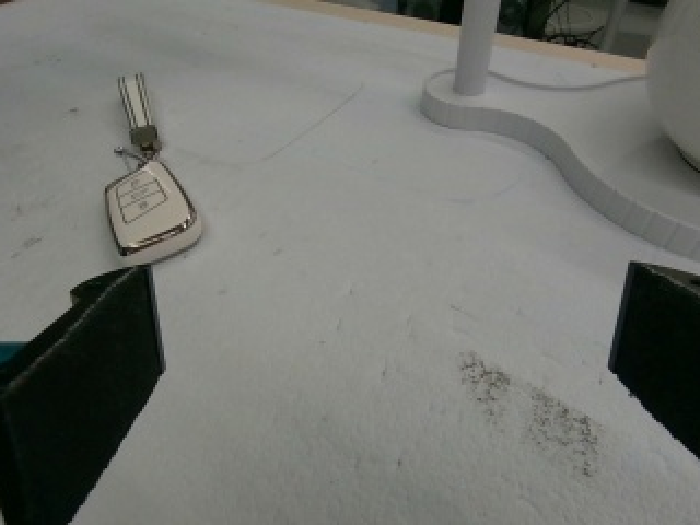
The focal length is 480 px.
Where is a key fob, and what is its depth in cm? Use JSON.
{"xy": [156, 222], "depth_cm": 22.1}
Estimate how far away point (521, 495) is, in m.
0.14
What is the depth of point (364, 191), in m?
0.26
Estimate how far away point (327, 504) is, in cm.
14.6
